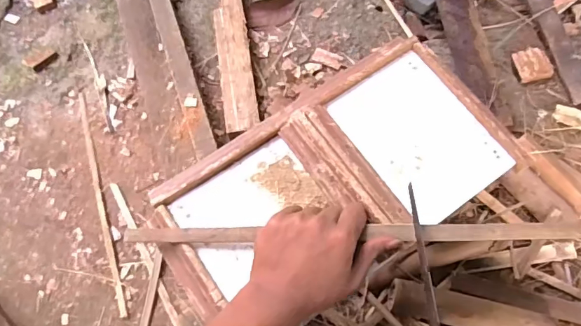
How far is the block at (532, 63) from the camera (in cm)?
83.2
